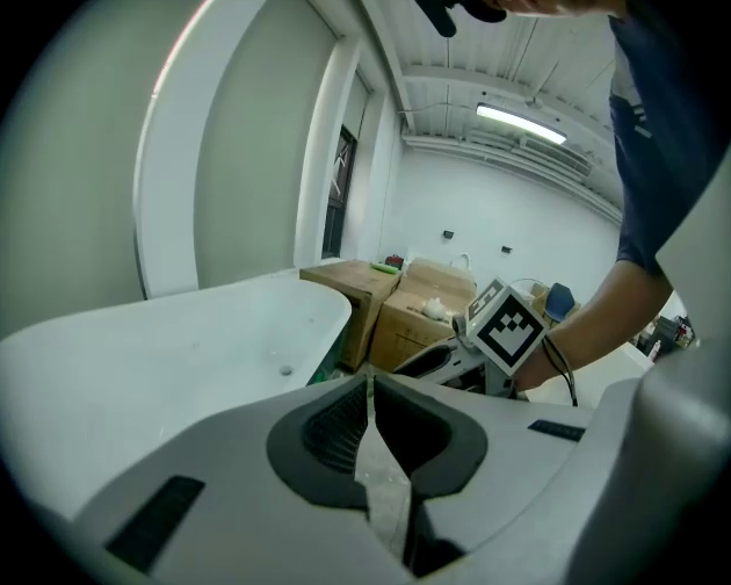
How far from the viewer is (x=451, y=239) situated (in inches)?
113.76

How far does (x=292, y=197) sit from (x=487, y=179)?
10.565ft

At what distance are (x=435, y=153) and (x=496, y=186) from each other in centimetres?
121.3

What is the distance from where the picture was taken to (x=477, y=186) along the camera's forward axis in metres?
2.467

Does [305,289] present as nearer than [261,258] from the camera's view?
Yes

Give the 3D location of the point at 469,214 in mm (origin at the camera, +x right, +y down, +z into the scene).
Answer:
(1827, -1387, 2665)

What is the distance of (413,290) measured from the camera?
118.1 cm

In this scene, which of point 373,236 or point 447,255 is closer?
point 373,236

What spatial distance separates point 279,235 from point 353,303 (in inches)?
29.40

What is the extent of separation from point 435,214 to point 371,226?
145.0cm

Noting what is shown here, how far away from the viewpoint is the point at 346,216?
190.9 centimetres

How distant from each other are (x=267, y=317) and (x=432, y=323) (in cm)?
83.8

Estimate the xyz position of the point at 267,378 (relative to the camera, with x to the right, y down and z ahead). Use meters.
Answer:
(-0.457, 0.402, 0.707)

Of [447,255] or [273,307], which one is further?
[447,255]

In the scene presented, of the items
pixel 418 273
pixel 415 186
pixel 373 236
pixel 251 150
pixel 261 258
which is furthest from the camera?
pixel 415 186

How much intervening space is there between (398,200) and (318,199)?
2284 millimetres

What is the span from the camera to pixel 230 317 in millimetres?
640

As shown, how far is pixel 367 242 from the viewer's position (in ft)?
7.182

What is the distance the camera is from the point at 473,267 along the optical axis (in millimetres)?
2897

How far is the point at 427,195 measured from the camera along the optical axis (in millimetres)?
2779

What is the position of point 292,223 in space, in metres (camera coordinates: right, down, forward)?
(-0.535, -0.509, 1.191)

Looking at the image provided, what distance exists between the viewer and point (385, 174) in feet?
6.928

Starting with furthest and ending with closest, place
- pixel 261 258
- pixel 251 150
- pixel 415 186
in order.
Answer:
pixel 415 186 > pixel 261 258 > pixel 251 150
